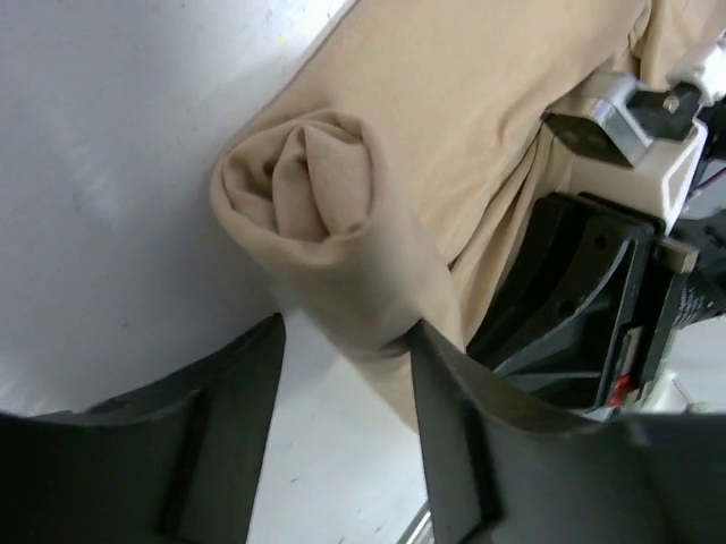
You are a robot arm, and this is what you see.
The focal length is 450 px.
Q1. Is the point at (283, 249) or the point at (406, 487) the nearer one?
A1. the point at (283, 249)

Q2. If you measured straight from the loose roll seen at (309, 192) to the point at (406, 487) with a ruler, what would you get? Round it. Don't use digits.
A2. twenty-four centimetres

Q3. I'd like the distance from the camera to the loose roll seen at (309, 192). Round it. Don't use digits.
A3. eleven centimetres

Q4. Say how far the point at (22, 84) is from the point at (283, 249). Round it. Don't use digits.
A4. six centimetres

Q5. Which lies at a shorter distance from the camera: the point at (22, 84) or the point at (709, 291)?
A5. the point at (22, 84)

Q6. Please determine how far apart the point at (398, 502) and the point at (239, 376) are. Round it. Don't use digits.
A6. twenty-four centimetres

